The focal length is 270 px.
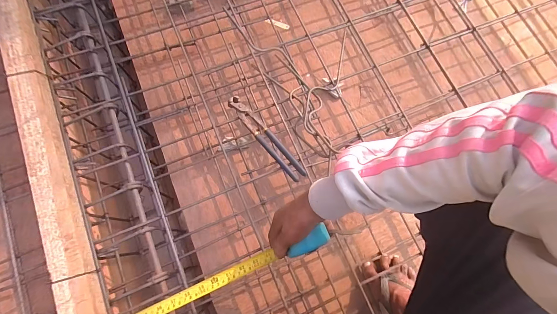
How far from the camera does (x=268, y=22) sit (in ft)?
2.634

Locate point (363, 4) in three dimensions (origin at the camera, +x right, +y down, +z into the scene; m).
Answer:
(0.268, -0.477, 0.857)

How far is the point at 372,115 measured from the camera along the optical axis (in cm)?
76.6

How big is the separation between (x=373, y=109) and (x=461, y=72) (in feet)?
1.037

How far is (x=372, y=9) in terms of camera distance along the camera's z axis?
85.2 cm

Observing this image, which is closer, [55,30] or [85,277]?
[85,277]

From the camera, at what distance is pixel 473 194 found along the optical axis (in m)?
0.246

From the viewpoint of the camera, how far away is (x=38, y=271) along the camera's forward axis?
58.7 cm

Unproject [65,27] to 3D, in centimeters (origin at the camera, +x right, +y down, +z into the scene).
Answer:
(-66.4, -40.1, 84.8)

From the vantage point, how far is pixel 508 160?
0.696 feet

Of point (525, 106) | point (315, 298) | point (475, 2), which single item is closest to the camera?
point (525, 106)

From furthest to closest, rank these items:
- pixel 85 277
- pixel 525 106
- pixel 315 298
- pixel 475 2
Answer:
pixel 475 2 > pixel 315 298 > pixel 85 277 > pixel 525 106

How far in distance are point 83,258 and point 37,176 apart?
0.608 feet

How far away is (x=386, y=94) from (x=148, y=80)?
663 mm

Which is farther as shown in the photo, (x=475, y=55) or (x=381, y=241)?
(x=475, y=55)

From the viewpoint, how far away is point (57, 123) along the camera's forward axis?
0.590 meters

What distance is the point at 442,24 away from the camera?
0.857 metres

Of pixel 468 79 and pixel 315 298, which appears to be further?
pixel 468 79

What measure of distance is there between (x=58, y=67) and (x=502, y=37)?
4.398 feet

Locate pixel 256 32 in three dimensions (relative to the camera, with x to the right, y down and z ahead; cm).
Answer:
(-6.6, -36.8, 80.7)

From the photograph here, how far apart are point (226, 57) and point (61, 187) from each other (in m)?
0.509

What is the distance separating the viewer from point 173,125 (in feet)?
2.349

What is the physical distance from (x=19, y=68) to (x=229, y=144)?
1.548 feet
